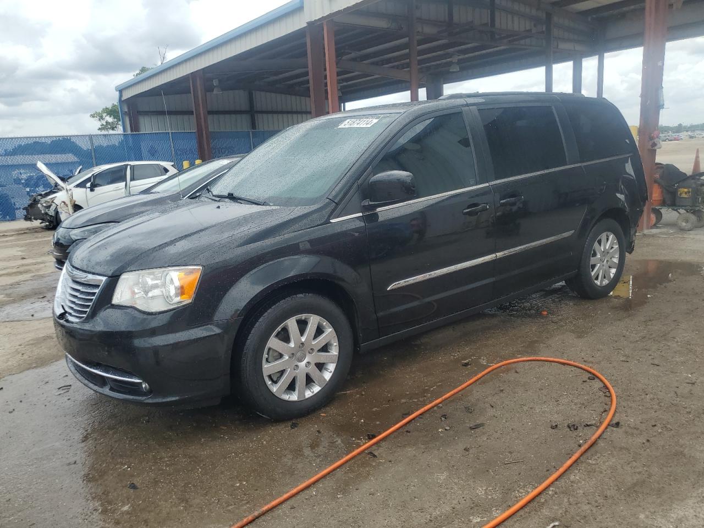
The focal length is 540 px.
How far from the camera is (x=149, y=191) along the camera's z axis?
7512mm

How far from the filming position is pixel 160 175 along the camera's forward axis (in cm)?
1298

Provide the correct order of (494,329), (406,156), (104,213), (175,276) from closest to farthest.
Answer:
1. (175,276)
2. (406,156)
3. (494,329)
4. (104,213)

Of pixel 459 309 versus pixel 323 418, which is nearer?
pixel 323 418

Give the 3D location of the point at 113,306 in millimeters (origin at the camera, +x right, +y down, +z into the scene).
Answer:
(-1249, 223, 2824)

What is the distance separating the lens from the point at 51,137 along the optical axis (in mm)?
17281

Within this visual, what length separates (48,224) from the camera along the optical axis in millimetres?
14250

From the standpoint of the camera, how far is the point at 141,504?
2.49m

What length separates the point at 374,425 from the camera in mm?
3033

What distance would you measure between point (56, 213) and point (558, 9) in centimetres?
1460

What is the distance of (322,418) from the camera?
10.4ft

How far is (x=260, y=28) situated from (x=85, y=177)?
5383 mm

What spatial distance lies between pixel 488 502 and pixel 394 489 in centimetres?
41

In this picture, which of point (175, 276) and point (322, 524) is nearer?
point (322, 524)

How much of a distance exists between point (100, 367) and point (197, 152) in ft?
60.9

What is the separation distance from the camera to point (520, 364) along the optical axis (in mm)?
3723

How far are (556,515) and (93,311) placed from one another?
2429 mm

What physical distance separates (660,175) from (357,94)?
71.8 ft

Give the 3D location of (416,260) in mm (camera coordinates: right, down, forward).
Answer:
(412, -19, 3475)

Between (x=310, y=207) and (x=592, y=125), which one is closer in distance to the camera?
(x=310, y=207)

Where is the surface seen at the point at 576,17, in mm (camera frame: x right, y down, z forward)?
(6751, -7430, 16281)

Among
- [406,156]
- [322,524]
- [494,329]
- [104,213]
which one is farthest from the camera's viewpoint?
[104,213]

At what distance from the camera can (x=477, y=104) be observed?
13.0ft
